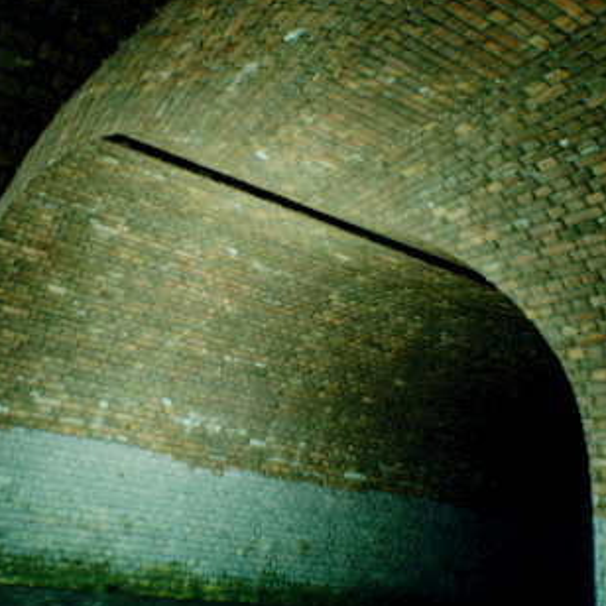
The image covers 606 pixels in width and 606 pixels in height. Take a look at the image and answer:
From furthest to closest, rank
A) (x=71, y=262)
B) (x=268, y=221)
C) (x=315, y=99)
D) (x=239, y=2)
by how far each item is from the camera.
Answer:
(x=71, y=262), (x=268, y=221), (x=315, y=99), (x=239, y=2)

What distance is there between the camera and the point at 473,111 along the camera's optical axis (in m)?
4.46

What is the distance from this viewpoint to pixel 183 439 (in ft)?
26.0

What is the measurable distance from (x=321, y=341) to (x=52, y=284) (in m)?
3.56

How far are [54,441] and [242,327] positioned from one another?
2648mm

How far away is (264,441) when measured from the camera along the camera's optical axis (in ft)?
27.9

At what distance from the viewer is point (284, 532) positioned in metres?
8.46

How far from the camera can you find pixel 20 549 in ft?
22.2

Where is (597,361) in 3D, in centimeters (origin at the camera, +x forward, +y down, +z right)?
(495, 44, 223)

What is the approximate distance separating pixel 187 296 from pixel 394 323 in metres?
2.88

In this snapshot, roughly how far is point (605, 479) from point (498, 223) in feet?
6.85

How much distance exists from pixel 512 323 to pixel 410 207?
3.70 metres

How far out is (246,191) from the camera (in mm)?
5961

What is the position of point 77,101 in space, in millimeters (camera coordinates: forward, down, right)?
(2784, -914, -1024)

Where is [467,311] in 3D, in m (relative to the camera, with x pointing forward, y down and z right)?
(8.63, 0.11, 2.18)

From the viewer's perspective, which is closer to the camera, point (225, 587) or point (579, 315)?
point (579, 315)

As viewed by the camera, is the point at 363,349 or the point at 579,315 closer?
the point at 579,315

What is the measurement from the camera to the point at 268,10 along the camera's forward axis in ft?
11.0

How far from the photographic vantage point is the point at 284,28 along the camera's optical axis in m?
3.63

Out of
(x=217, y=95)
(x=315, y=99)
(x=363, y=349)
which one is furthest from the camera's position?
(x=363, y=349)

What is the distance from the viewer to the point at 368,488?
9.25 meters

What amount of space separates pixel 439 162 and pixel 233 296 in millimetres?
3531

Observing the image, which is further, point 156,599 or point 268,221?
point 156,599
